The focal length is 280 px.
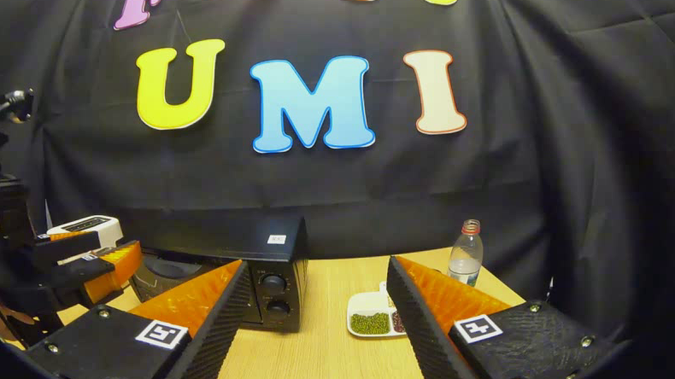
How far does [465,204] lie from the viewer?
74.8cm

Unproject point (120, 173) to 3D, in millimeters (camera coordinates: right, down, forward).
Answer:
(-721, -28, 707)

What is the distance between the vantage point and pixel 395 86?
70.5cm

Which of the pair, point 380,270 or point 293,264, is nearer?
point 293,264

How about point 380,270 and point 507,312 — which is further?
point 380,270

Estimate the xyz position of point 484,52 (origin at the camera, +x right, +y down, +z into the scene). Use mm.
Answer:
(502, -484, 706)

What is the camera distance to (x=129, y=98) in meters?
0.663

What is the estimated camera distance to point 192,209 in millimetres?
734

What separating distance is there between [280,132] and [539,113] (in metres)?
0.804

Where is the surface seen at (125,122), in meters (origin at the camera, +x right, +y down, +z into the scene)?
(-0.695, -0.222, 0.677)

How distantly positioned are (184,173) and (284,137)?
1.073 ft

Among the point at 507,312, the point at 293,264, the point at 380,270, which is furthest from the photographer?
the point at 380,270

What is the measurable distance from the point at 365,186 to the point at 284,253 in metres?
0.385

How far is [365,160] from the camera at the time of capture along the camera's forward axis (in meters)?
0.727

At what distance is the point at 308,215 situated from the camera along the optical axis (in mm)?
740

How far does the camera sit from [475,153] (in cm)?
73.3

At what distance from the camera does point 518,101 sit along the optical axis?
2.351ft

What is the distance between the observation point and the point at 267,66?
2.225ft

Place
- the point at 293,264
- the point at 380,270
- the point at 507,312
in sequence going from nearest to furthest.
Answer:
1. the point at 507,312
2. the point at 293,264
3. the point at 380,270

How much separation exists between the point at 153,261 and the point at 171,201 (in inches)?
16.71

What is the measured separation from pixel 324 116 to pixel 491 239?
66.5 cm

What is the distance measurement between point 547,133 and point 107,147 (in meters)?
1.437
